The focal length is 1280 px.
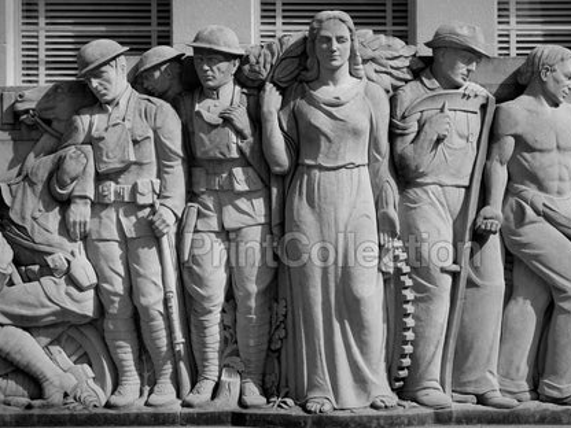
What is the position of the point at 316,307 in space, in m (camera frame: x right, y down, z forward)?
(0.29, 0.87, 11.91)

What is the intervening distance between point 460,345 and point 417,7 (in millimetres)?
4489

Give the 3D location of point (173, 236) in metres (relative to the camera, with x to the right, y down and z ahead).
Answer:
(-1.06, 0.21, 12.20)

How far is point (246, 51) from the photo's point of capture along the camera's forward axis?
483 inches

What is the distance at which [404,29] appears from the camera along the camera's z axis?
1510 cm

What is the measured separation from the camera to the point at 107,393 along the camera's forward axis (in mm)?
12328

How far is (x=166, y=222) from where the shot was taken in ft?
39.6

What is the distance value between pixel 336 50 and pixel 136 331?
10.8ft

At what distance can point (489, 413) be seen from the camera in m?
12.1

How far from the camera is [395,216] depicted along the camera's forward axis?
12002 mm

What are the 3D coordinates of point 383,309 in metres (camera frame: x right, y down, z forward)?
(0.92, 0.90, 12.04)

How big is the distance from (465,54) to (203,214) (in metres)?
2.90

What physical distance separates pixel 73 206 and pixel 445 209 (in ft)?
11.5

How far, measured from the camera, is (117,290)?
479 inches

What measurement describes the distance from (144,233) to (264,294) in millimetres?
1261

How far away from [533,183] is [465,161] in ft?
2.25

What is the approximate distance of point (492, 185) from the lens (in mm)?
12109

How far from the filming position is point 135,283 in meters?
12.1
